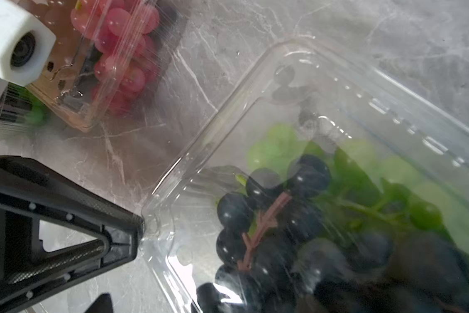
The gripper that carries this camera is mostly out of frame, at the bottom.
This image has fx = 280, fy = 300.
The side-to-side move that centers the gripper on the container at (466, 298) is 85 millimetres to the right.
The scene depth at the container at (466, 298) is 91 millimetres.
